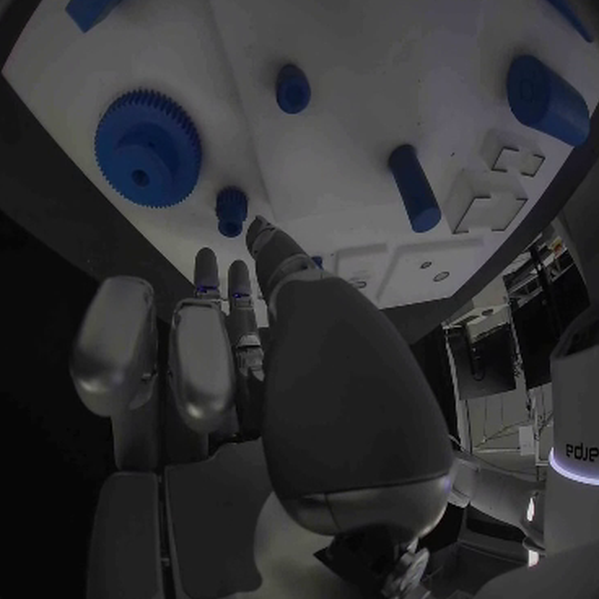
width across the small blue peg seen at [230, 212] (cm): 2.0
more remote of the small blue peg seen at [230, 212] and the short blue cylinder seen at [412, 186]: small blue peg
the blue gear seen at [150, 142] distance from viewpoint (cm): 8.4
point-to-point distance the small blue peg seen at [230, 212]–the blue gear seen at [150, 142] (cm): 5.8
